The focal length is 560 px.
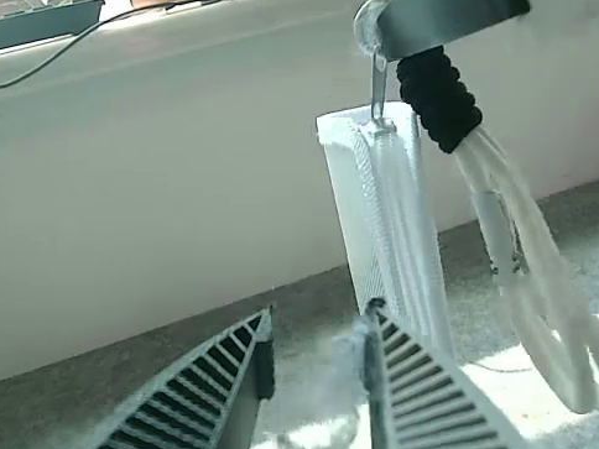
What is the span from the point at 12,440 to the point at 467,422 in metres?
0.419

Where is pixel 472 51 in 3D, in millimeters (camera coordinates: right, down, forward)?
(159, -160, 525)

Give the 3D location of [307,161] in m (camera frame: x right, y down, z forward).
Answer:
(0.007, -0.057, 0.508)

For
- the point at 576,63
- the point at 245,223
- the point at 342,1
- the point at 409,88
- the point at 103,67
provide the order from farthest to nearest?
the point at 576,63, the point at 245,223, the point at 342,1, the point at 103,67, the point at 409,88

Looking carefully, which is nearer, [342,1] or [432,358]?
[432,358]

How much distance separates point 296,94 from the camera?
48.5cm

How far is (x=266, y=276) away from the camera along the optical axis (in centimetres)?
53.3

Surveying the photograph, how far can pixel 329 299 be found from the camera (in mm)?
498

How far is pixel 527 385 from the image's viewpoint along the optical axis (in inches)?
14.07

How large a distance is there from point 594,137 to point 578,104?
4.6 centimetres

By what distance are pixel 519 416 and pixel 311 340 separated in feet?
0.550

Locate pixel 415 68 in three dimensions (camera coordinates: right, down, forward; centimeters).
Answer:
(3.7, -4.9, 18.0)

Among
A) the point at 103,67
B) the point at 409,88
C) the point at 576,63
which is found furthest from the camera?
the point at 576,63

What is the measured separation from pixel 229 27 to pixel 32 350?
0.320 m

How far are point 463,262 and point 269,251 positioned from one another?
0.178 meters

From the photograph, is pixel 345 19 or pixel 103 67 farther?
pixel 345 19

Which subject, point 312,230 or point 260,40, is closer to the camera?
point 260,40

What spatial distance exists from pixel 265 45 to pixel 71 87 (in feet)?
0.510

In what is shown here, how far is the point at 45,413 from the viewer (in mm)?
435

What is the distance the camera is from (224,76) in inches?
18.13

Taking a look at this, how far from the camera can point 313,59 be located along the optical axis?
0.480m

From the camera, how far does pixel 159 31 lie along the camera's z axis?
16.24 inches

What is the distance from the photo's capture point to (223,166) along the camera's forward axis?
48.5 centimetres
